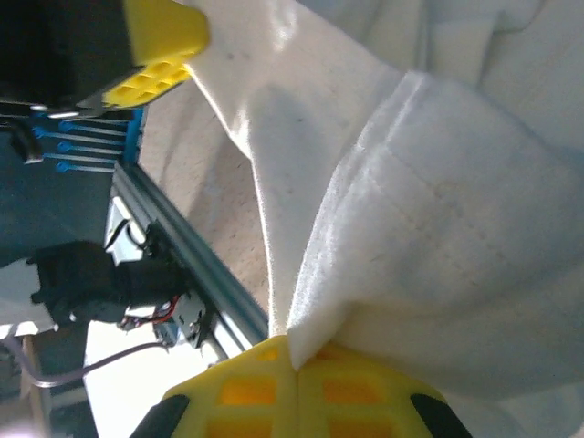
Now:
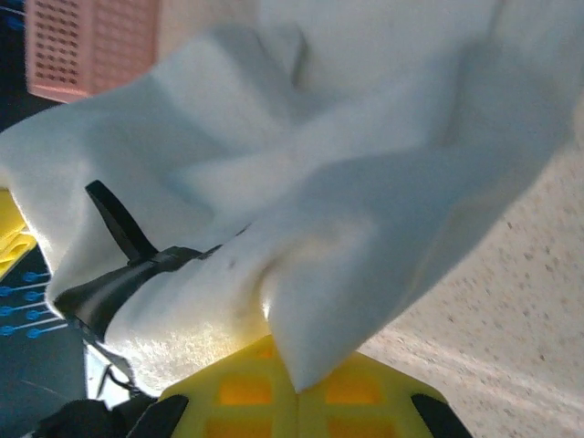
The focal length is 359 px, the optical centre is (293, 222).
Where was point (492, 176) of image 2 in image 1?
out of view
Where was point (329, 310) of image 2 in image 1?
moved
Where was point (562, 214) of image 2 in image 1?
out of view
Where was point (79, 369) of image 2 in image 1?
[102, 216]
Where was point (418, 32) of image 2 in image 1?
out of view
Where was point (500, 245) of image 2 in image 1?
out of view
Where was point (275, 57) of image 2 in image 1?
out of view
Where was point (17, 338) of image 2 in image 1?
[45, 165]
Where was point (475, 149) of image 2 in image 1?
out of view
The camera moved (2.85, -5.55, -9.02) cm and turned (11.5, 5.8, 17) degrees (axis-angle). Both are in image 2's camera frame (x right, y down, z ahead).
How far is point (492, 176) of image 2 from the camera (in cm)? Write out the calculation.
Same point in image 1: out of view, so can't triangulate
Estimated depth: about 20.1 cm
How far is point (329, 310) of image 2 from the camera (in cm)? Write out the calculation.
Same point in image 1: it moved, so can't triangulate
Estimated depth: about 8.0 cm
